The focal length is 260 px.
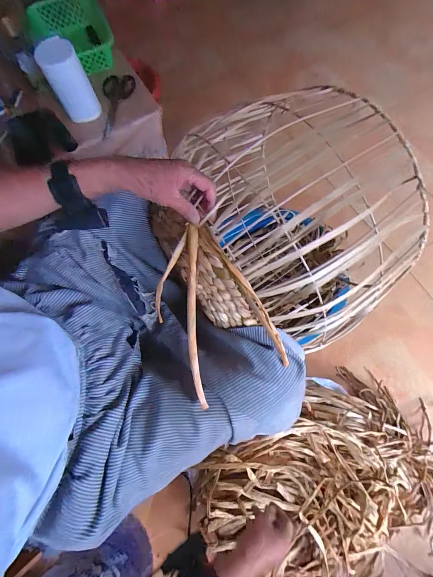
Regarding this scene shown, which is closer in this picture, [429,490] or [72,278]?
[72,278]

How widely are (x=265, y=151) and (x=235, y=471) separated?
70.9 centimetres

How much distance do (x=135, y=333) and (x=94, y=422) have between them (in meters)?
0.160

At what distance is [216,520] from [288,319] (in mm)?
546

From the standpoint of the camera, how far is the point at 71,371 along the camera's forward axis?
35.4 cm

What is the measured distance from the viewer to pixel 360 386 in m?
0.792

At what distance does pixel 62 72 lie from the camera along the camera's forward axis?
55.1cm

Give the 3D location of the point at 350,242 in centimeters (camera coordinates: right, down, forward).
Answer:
(19.4, -6.7, 38.4)

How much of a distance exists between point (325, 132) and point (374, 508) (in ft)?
2.573

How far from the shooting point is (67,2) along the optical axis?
26.37 inches

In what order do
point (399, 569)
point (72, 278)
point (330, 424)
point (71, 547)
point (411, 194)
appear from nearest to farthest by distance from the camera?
1. point (71, 547)
2. point (411, 194)
3. point (72, 278)
4. point (330, 424)
5. point (399, 569)

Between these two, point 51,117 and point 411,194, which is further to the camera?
point 51,117

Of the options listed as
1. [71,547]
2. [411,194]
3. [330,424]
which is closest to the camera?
[71,547]

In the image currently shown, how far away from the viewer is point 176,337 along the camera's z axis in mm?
494

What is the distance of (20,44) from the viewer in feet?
1.896

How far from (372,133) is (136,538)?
3.326 feet

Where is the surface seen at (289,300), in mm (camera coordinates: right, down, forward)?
(112, 18, 405)

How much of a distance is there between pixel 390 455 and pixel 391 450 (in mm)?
14

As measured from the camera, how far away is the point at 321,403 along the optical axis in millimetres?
695

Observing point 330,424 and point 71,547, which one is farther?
point 330,424

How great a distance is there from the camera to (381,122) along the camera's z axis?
1.343 ft

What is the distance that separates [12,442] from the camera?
266mm

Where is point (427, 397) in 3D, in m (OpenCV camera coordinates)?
(0.654, 0.338, 0.822)
